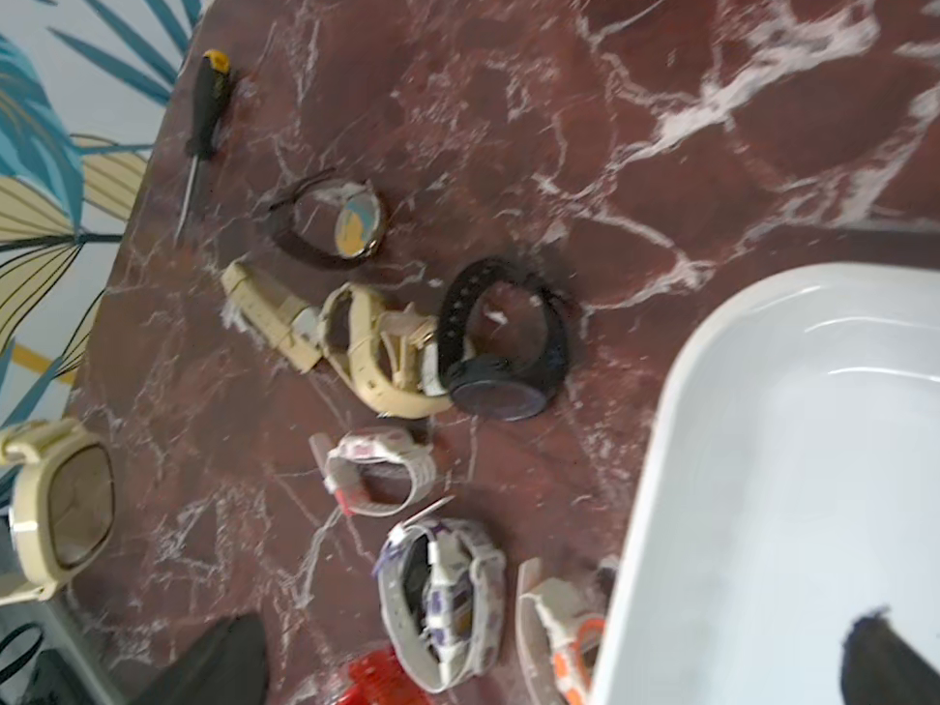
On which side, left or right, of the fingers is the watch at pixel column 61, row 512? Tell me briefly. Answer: My answer: left.
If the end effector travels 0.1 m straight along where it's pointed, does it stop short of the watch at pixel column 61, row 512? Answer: No
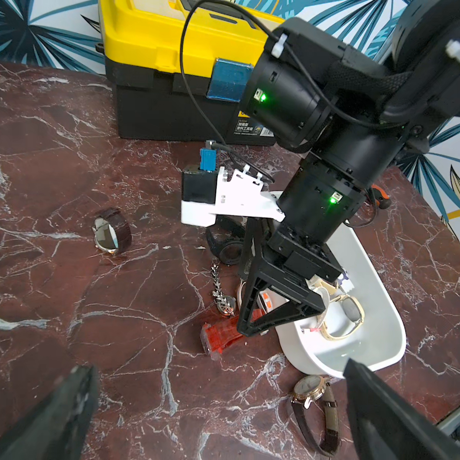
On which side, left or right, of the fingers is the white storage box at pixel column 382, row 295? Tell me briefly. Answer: My answer: right.
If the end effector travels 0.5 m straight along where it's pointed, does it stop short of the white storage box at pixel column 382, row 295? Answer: No
